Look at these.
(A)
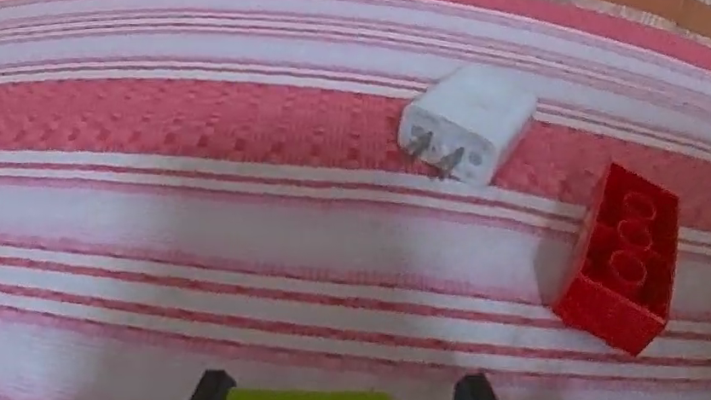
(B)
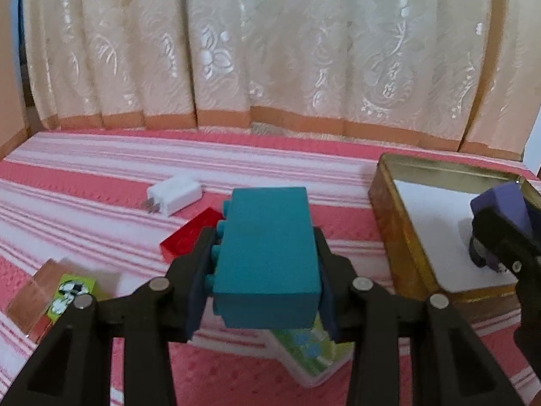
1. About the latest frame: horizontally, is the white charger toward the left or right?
left
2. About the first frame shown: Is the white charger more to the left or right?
right
